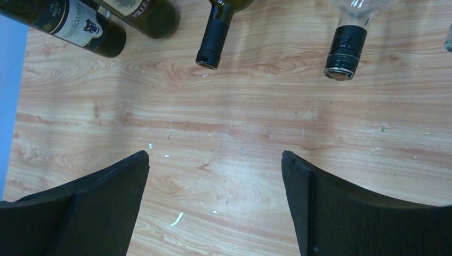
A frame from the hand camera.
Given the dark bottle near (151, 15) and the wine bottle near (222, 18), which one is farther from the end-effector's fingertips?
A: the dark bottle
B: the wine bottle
A
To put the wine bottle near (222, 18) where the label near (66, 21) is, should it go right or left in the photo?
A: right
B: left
B
